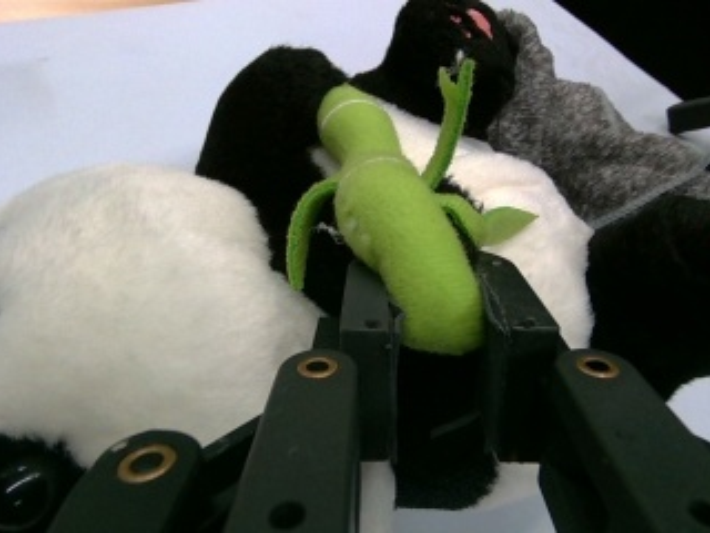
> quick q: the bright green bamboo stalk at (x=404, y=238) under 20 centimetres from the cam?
yes
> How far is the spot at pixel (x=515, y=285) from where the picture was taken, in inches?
Close to 3.5 inches.
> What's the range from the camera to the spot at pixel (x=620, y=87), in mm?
That's 404 millimetres.
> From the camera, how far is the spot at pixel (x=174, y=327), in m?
The depth is 0.100 metres.
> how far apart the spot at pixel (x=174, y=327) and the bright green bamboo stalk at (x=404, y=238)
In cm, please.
Best guess: 5.0 centimetres.
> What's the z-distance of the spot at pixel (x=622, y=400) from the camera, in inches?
About 2.4 inches.
